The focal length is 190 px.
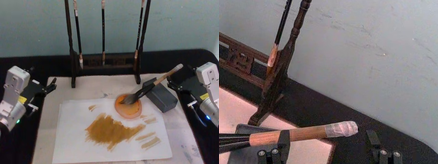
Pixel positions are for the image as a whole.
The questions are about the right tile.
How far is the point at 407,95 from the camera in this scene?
17.40 inches

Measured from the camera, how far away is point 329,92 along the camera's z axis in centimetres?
48.2

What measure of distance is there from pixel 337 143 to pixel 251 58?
21.2 cm

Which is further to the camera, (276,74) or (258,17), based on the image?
(258,17)

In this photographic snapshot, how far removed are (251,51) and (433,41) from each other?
35.0 cm

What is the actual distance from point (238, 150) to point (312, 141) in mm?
138

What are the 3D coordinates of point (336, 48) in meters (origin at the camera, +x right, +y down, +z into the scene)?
(0.018, -0.077, 0.436)

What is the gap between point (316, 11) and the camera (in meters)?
0.413

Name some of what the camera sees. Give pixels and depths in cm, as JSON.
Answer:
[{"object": "brush", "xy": [270, 138], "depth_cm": 19.3}]

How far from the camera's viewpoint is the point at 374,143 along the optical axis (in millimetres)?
149

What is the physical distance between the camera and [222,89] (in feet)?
1.139

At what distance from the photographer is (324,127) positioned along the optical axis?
0.665 feet

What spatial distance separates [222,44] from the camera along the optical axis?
0.479 meters

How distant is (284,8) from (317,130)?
0.329 metres

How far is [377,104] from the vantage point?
0.467m

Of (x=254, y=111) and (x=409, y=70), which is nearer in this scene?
(x=254, y=111)

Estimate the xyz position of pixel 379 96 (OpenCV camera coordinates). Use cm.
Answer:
(12.1, 3.5, 45.7)

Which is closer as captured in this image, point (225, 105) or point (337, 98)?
point (225, 105)
